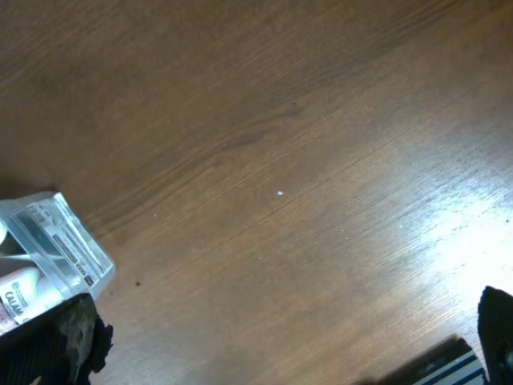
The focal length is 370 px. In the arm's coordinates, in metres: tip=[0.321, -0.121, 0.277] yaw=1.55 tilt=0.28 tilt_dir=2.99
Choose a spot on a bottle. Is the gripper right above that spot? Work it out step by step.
Bottle: at (1, 305)
Spot straight below the gripper: (265, 171)
Gap right in the picture: about -0.259 m
Gap up in the picture: about -0.129 m
Picture right, in the arm's axes = (cos(yaw), sin(yaw)) = (cos(1.55), sin(1.55)) = (0.021, 1.000)
Picture up, in the arm's axes = (-sin(yaw), cos(yaw)) = (-1.000, 0.021)
Move = gap right * picture right + gap up * picture up = -0.259 * (0.021, 1.000) + (-0.129) * (-1.000, 0.021) = (0.124, -0.262) m
New position = tip + move = (0.321, -0.121) + (0.124, -0.262) = (0.445, -0.383) m
Length of the move = sqrt(0.124^2 + (-0.262)^2) = 0.290 m
Lined up (within 0.02 m)? 0.290 >= 0.02, so no
